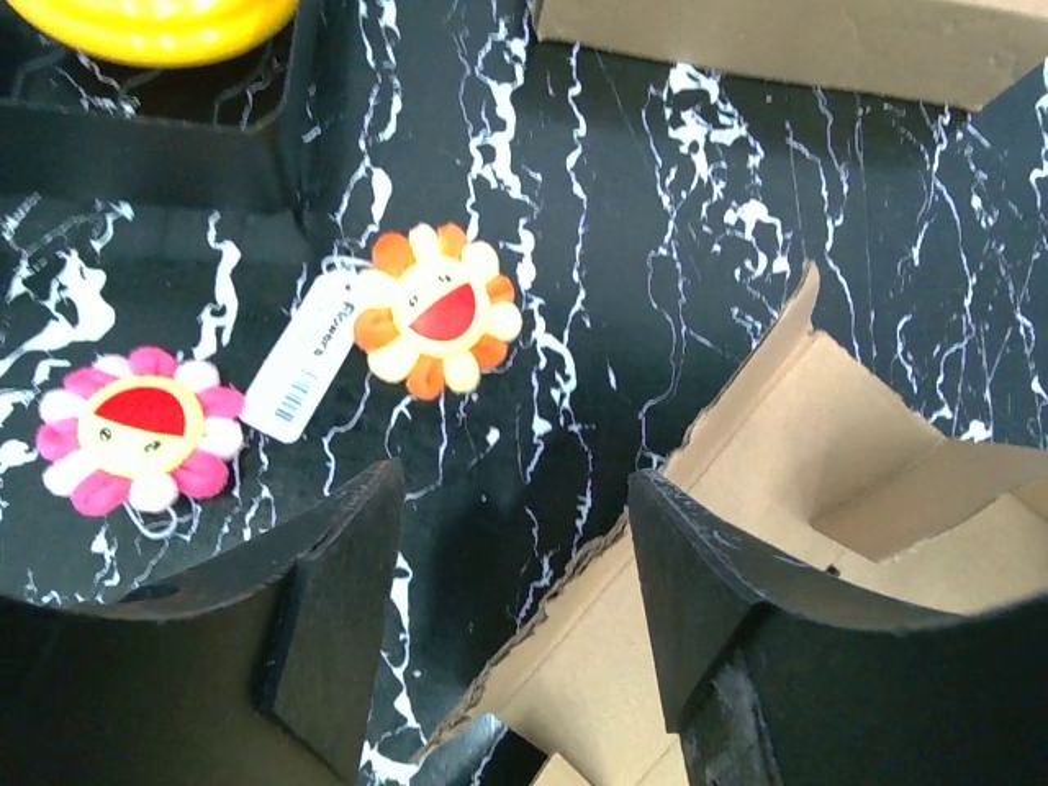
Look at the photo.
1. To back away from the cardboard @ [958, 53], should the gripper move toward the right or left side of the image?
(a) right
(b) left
(b) left
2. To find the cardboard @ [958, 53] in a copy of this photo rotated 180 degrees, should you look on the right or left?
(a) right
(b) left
(b) left
